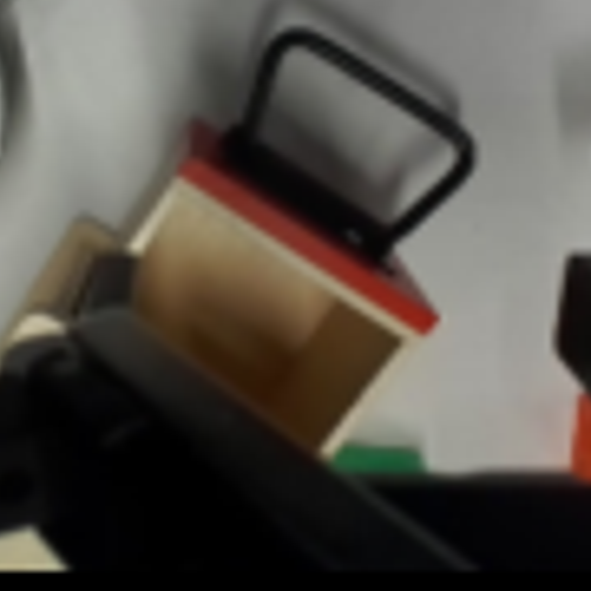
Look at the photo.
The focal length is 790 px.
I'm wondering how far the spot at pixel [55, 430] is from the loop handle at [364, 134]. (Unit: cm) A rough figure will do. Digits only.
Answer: 29
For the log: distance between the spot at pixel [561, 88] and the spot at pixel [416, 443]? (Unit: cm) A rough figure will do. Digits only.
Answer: 20
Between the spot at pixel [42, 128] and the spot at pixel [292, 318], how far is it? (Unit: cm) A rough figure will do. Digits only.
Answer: 16
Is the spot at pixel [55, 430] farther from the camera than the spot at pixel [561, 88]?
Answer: no
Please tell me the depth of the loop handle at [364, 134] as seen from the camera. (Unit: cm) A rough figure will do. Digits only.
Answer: 38
